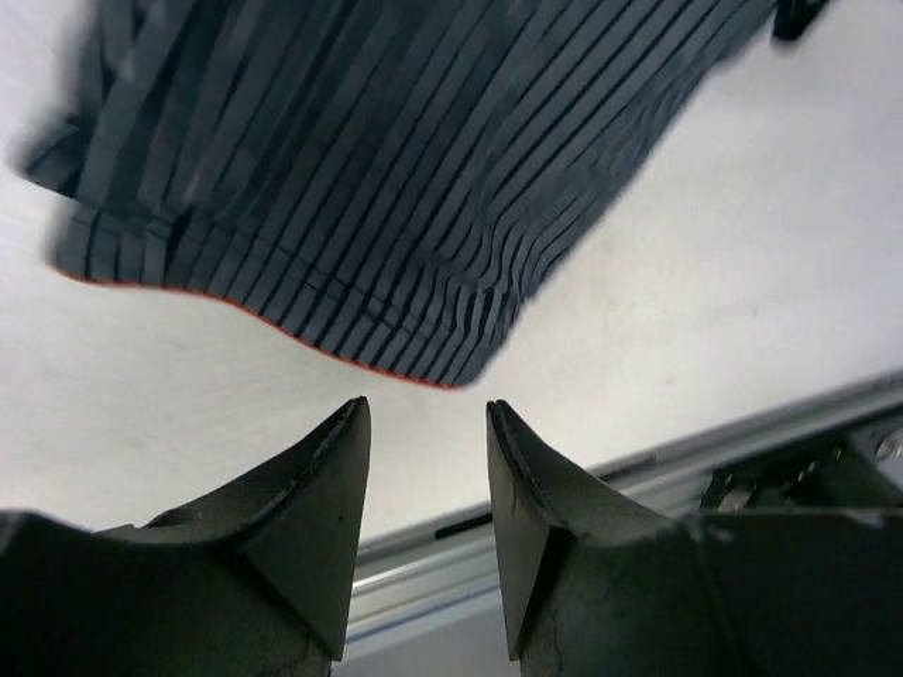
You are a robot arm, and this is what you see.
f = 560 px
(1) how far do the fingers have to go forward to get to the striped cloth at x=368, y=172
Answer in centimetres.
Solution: about 6.9 cm
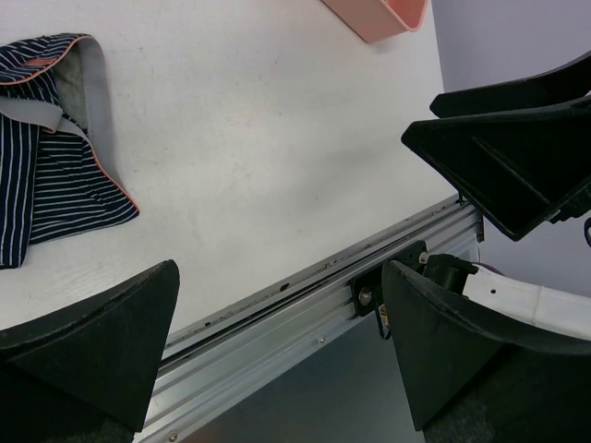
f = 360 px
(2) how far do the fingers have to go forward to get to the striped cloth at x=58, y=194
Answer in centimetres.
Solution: about 15.8 cm
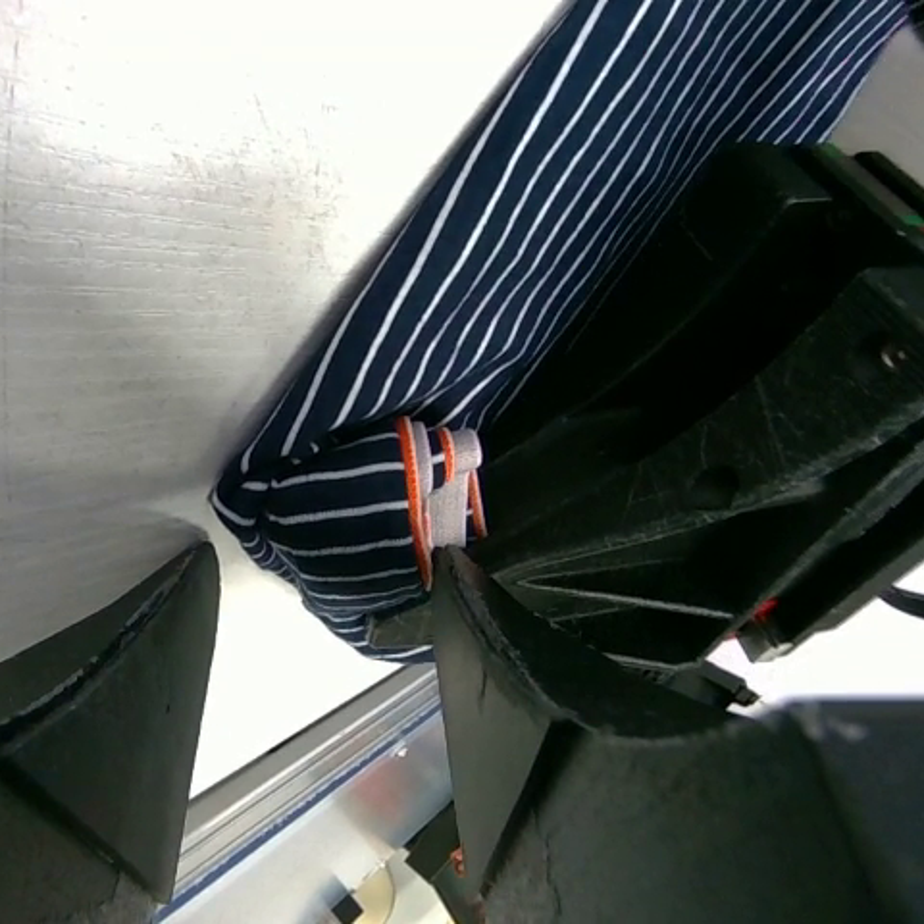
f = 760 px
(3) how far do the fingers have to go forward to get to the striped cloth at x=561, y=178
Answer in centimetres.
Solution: about 4.8 cm
